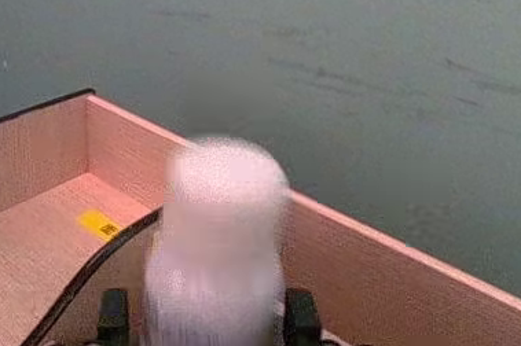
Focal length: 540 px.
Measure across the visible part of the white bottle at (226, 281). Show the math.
Physical size: about 4.4 cm
Opposite edges: (145, 276), (282, 286)
Size in the image = sqrt((282 - 145)^2 + (286 - 276)^2) = 137 px
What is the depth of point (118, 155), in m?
0.319
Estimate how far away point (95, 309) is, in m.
0.217
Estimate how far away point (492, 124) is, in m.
0.260
